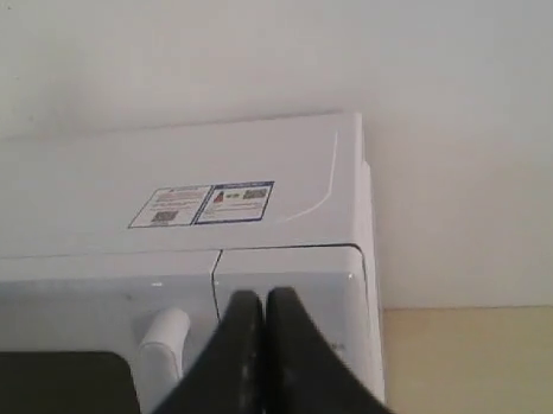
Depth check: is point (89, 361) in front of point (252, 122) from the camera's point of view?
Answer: yes
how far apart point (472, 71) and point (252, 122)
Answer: About 21.4cm, straight-line.
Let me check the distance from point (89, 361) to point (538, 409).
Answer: Around 41.1cm, point to point.
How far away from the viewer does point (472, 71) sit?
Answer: 54.8cm, roughly.
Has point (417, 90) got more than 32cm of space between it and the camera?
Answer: yes
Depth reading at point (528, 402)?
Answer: Approximately 55.9cm.
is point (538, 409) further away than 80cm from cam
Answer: no
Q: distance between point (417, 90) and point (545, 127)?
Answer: That's roughly 12.6cm.
